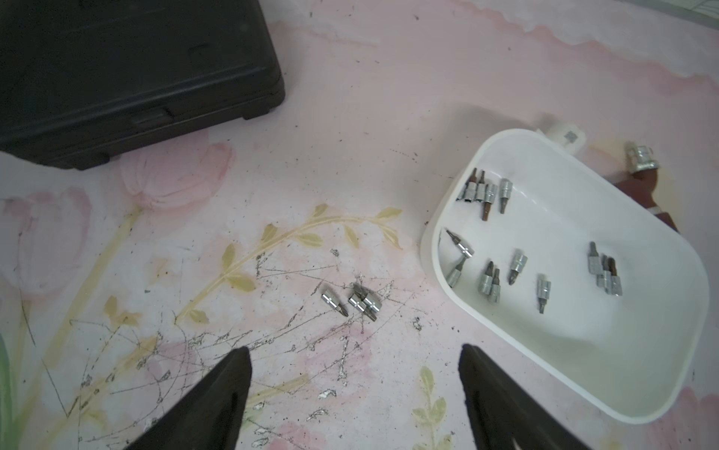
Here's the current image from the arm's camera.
Aligning the claw with the black tool case located at [121, 74] in the gripper's frame takes 18.9 cm left and 9.4 cm up.
The approach-axis offset between the TCP and the white storage box located at [615, 345] is 11.6 cm.
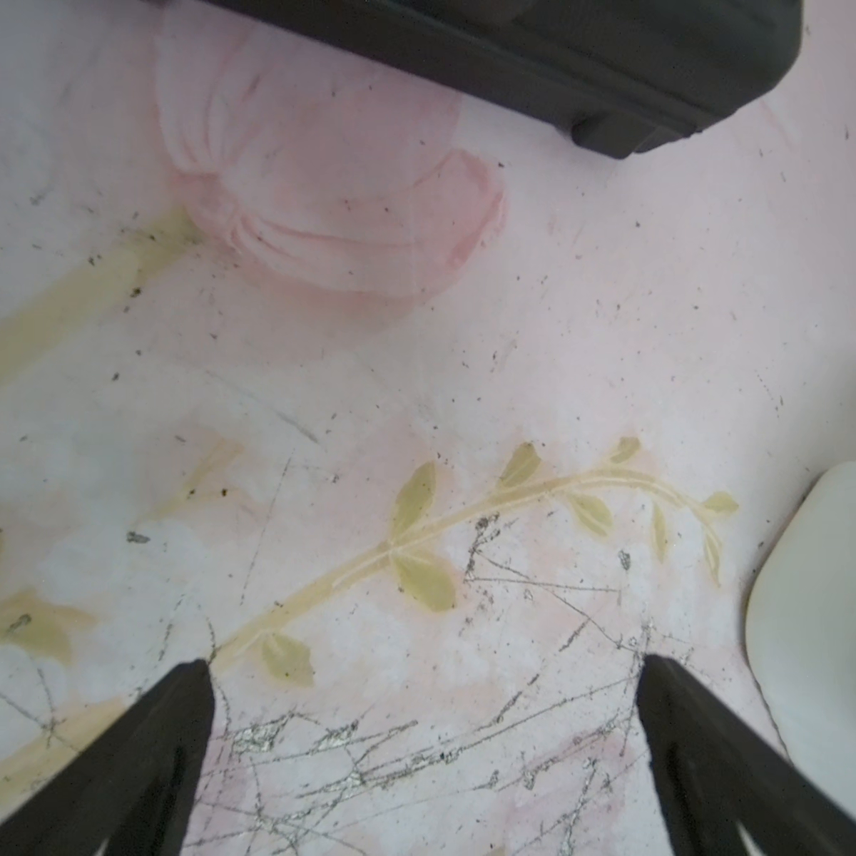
Aligning the claw with the black tool case located at [630, 73] in the gripper's frame takes 6.1 cm right and 10.9 cm up.
The approach-axis offset between the TCP and the black tool case located at [630, 73] is 10.8 cm.
